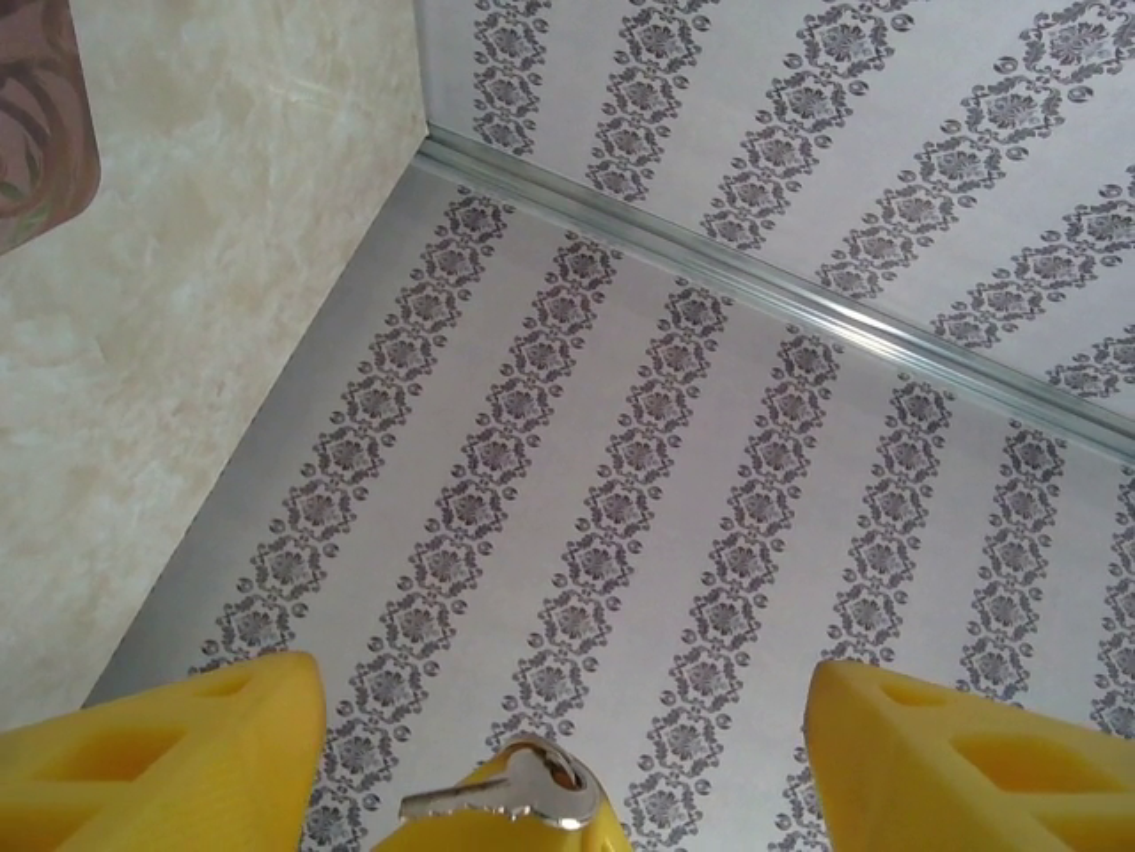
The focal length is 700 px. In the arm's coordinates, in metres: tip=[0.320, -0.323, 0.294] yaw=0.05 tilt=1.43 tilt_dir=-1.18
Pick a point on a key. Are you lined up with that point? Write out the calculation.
Key: pixel (515, 794)
Spot straight below the gripper: left of the picture
Offset right in the picture ≈ -0.019 m, after correcting for the viewing angle (in raw pixels, the point is right of the landing spot)
Offset up in the picture ≈ -0.004 m
Picture right, in the arm's axes = (cos(yaw), sin(yaw)) = (cos(0.05), sin(0.05)) = (0.999, 0.050)
Picture up, in the arm's axes = (-sin(yaw), cos(yaw)) = (-0.050, 0.999)
Move = offset right · picture right + offset up · picture up = -0.019 · (0.999, 0.050) + (-0.004) · (-0.050, 0.999) = (-0.019, -0.005) m
Goal = tip + move = (0.320, -0.323) + (-0.019, -0.005) = (0.301, -0.328) m
Distance to move = √((-0.019)² + (-0.005)²) = 0.01965 m
Lined up (within 0.02 m)? 0.01965 < 0.02, so yes
